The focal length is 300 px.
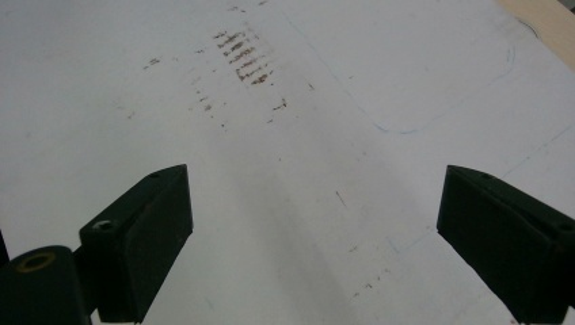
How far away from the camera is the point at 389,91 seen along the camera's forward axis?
0.270 m

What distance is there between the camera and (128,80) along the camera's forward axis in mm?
269

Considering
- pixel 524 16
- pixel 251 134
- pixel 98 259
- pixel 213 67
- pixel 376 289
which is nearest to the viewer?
pixel 98 259

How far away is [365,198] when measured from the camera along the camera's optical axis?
0.235 metres

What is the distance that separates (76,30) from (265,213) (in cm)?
26.1

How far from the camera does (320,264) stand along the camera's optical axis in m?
0.218

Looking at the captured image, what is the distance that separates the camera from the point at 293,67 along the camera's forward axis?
277 millimetres

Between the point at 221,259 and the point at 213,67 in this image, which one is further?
the point at 213,67

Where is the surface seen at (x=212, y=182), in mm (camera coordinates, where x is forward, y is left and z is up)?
(238, 60, -16)

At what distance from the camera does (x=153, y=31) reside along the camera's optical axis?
0.289 meters

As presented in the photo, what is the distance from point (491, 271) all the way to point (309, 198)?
0.162m

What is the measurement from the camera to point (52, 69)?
27.2cm

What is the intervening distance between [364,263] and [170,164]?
172 millimetres

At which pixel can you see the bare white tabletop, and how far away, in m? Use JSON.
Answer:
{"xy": [326, 168], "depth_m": 0.243}

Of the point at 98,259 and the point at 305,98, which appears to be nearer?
the point at 98,259

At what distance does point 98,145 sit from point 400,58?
0.284 metres

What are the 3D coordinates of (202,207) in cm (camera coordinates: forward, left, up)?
(23.1, 6.6, -3.6)

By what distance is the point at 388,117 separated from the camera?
261mm
